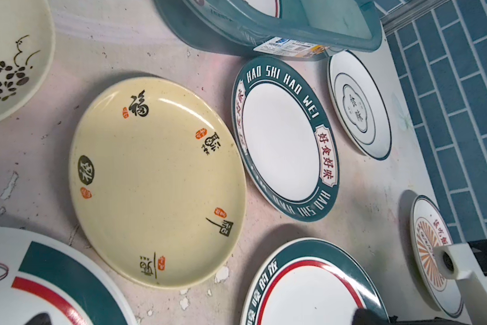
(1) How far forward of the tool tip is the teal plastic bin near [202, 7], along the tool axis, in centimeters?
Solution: 20.0 centimeters.
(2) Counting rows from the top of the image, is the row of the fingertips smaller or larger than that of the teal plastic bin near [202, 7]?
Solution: Larger.
